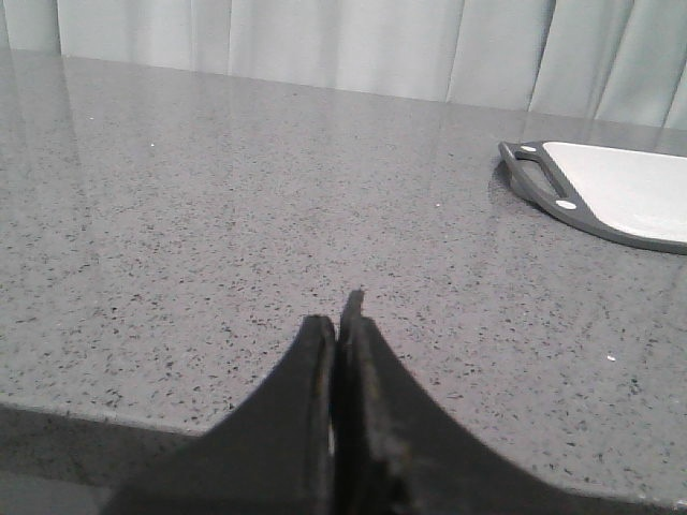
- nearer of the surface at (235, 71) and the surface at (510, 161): the surface at (510, 161)
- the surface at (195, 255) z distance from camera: 11.8 inches
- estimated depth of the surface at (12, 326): 9.1 inches
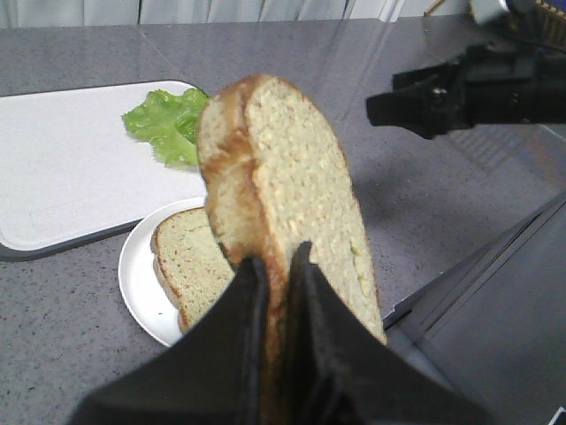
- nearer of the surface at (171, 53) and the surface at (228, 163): the surface at (228, 163)
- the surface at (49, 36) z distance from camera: 25.7 inches
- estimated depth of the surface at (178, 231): 16.6 inches
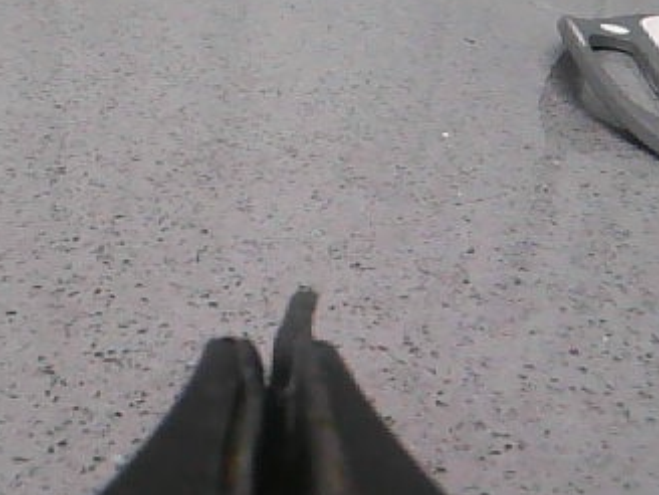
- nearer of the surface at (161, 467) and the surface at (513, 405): the surface at (161, 467)
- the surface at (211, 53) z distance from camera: 18.1 inches
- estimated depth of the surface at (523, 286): 12.0 inches
